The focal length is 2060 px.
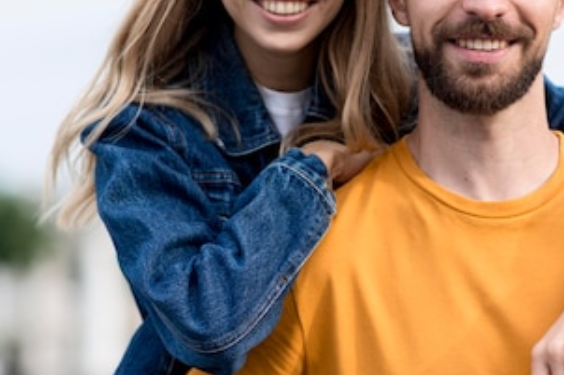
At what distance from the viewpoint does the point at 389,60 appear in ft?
13.0

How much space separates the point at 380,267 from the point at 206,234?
0.33 m

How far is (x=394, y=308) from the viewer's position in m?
3.48

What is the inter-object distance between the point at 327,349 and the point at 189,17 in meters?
0.89

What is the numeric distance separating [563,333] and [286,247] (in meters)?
0.50

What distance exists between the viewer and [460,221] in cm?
353

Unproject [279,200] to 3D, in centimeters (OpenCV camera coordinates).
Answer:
(0, 2, 357)

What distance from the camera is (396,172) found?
367 centimetres

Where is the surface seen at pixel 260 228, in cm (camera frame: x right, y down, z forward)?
(-4, 7, 353)

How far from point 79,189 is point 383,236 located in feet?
2.54

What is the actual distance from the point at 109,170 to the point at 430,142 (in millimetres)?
593

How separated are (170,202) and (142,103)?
0.78 ft

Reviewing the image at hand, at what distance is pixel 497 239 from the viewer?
138 inches

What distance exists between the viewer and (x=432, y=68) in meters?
3.48

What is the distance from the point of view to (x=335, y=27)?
159 inches

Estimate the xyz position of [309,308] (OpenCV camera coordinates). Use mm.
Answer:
(46, 208, 3515)

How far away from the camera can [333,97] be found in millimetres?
4013

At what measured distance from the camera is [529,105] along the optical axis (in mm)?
3569
